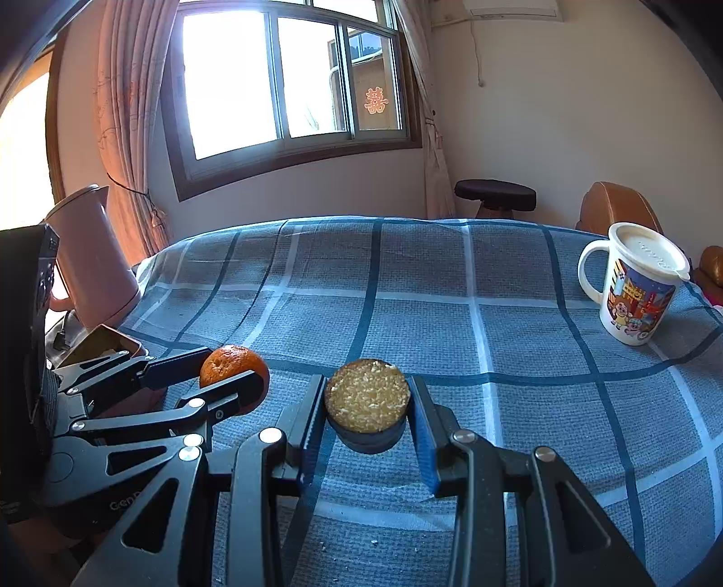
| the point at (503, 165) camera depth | 185 centimeters |
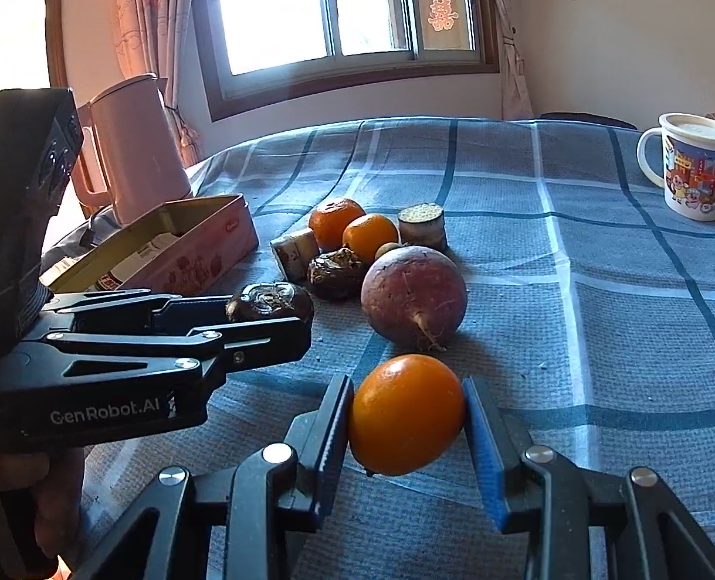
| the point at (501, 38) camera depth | 180 centimeters |
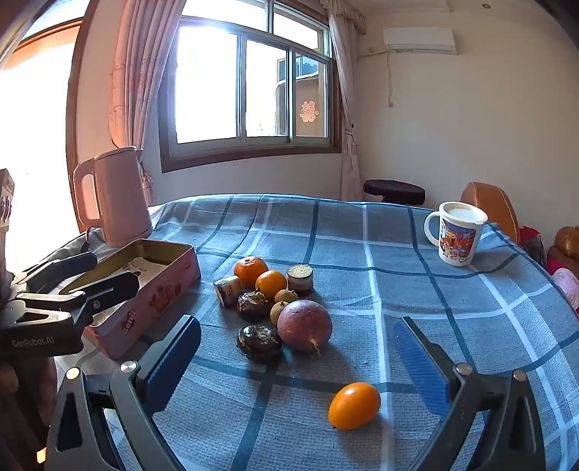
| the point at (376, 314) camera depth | 25 centimeters |
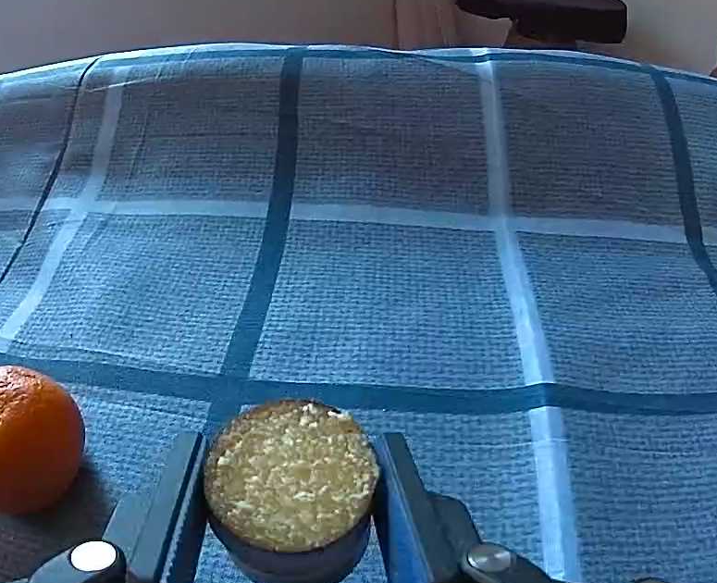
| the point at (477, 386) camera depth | 19 centimeters |
